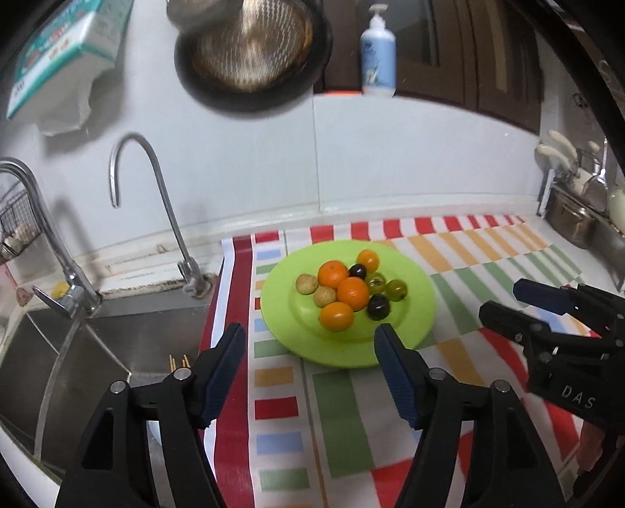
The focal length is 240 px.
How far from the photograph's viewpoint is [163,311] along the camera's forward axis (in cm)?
32.9

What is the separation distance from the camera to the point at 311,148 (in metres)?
0.348

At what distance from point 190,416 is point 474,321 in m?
0.313

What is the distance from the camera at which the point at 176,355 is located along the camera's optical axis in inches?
10.19

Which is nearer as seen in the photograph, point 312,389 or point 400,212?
point 312,389

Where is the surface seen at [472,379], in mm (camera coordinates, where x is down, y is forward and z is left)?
(120, 189, -172)

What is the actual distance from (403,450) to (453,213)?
46.0 centimetres

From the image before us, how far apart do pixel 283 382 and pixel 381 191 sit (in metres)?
0.355

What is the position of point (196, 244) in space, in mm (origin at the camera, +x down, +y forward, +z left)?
(-37, 397, 204)

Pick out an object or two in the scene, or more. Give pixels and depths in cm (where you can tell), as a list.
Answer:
- green plate (414, 328): 23.7 cm
- smallest (368, 260): 32.2 cm
- sink (98, 344)
- tabletop (543, 225)
- striped cloth (469, 258): 35.0 cm

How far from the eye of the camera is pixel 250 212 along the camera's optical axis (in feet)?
1.302

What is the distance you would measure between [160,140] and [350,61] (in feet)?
1.156

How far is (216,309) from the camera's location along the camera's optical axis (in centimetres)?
30.5

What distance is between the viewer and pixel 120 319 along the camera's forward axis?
1.030ft

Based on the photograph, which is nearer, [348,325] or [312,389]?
[312,389]

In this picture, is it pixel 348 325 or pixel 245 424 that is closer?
pixel 245 424

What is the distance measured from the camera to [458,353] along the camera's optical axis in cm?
21.7

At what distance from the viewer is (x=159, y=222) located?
0.371 metres
